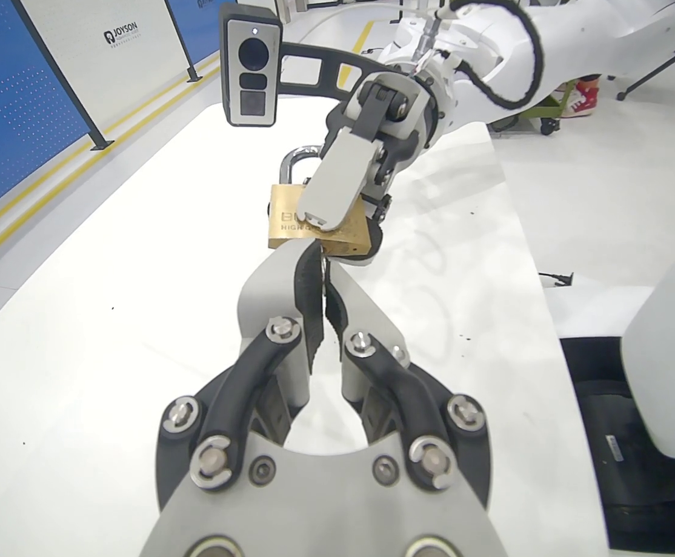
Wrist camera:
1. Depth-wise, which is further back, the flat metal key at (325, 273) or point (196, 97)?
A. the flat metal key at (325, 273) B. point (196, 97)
B
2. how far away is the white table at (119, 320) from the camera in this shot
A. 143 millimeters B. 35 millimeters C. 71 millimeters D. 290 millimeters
D
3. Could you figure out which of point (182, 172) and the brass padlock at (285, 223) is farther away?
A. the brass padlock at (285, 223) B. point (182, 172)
B
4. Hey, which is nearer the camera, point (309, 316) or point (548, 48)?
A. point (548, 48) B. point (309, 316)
B
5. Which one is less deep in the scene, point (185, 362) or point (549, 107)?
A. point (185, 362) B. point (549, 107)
A
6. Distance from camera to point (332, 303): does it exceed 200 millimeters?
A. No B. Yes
A
